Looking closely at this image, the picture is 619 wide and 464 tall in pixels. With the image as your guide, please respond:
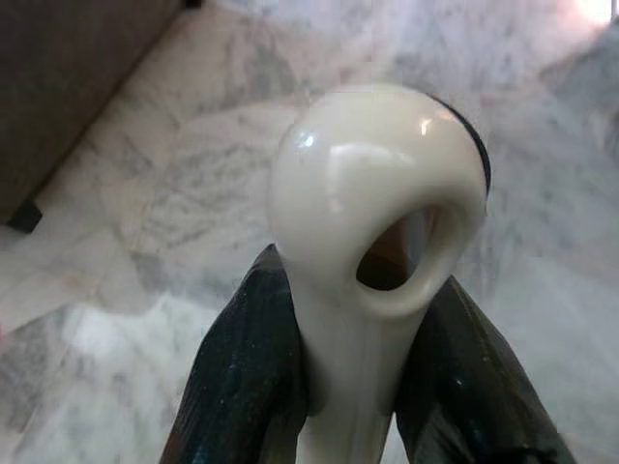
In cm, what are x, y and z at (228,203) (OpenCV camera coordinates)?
(-18.1, -5.8, 83.4)

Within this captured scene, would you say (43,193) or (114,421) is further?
(43,193)

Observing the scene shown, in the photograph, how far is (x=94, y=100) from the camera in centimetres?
79.6

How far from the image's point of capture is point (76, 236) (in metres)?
0.818

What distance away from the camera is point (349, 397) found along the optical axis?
68 mm

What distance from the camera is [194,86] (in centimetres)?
95.6

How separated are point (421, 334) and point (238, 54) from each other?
1.073 meters

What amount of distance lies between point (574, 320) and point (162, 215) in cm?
86.8

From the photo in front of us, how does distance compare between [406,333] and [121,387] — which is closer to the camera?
[406,333]

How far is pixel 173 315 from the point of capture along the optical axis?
2.418ft

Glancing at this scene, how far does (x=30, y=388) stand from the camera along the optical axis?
67.7 centimetres

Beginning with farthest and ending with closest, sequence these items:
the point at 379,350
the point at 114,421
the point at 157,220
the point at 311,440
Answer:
the point at 157,220, the point at 114,421, the point at 311,440, the point at 379,350

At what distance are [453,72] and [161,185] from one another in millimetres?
765

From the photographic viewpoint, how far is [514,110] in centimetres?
95.2

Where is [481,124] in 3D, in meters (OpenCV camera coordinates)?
(0.395, -0.253, 0.932)

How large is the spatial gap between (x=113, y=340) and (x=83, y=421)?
0.445 feet

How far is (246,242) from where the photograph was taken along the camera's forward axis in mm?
801
